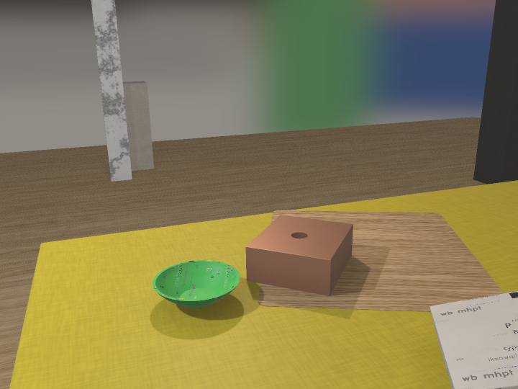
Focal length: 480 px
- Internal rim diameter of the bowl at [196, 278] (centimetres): 10 centimetres
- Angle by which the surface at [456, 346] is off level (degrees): 17°
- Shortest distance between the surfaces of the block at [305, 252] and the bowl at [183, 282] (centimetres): 2 centimetres
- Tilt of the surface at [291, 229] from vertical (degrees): 89°
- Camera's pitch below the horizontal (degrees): 18°
